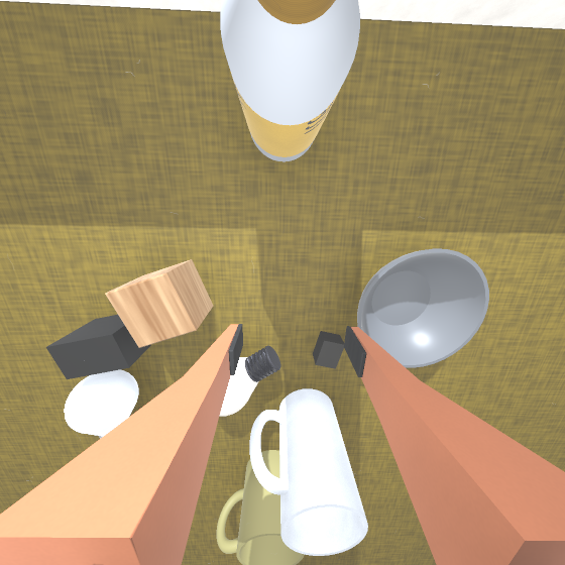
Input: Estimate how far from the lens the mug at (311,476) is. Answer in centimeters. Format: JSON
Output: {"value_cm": 16.8}
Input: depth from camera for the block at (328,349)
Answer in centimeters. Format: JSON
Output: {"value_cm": 21.2}
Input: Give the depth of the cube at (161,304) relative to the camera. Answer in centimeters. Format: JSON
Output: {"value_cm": 15.8}
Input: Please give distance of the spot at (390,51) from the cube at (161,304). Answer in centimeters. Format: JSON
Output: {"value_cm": 25.3}
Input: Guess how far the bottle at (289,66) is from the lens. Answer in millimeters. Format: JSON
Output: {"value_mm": 75}
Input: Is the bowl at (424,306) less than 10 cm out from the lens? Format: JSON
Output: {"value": false}
